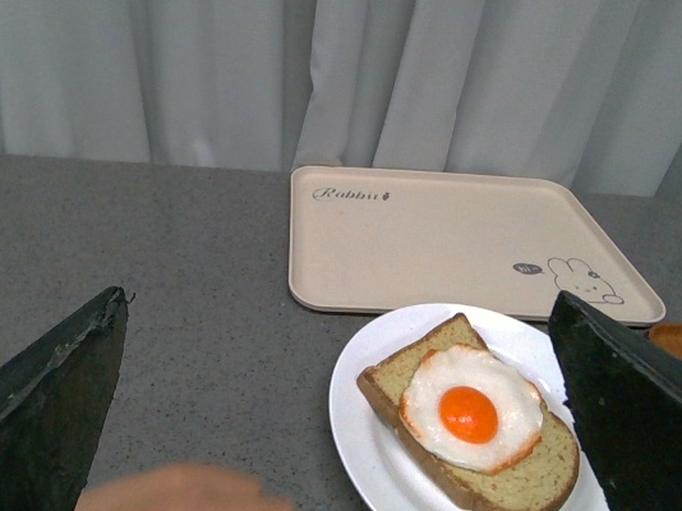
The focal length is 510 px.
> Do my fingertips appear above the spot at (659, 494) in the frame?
yes
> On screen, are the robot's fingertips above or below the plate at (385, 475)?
above
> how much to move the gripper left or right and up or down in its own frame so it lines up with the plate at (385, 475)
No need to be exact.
6 cm to the right, 25 cm down
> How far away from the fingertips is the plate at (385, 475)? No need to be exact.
29 cm
